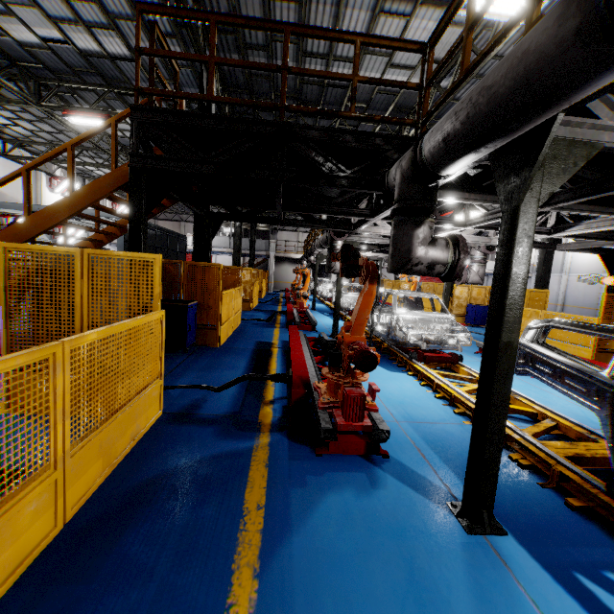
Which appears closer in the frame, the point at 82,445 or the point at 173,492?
the point at 82,445

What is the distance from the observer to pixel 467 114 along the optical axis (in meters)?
2.29

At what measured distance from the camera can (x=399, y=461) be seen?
3664mm

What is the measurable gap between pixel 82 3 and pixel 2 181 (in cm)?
698

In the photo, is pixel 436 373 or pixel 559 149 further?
pixel 436 373

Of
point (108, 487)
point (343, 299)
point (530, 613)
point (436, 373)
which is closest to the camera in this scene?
point (530, 613)

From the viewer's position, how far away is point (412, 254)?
3547 millimetres

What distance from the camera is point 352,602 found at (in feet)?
6.69

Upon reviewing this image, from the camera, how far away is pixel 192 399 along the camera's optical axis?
4941 mm

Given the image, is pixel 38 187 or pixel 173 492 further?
pixel 38 187

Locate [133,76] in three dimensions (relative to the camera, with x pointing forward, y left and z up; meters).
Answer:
(11.78, 6.65, 8.85)

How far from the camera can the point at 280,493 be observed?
9.81ft

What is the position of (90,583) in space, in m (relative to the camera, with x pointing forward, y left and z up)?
(2.03, 1.43, -1.83)

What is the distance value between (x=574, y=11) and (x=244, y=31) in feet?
35.3

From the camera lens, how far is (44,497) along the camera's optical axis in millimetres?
2244

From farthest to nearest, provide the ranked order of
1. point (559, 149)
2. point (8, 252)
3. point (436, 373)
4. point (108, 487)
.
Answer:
point (436, 373) > point (8, 252) > point (108, 487) > point (559, 149)

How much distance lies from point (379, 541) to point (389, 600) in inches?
18.1

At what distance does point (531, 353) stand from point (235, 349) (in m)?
6.51

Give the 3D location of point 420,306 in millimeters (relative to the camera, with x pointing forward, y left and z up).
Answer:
(10484, -3882, 16)

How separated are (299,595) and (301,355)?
388 centimetres

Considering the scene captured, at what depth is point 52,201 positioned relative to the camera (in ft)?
76.8

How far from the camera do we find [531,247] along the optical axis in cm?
250

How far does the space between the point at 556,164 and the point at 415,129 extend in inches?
98.2
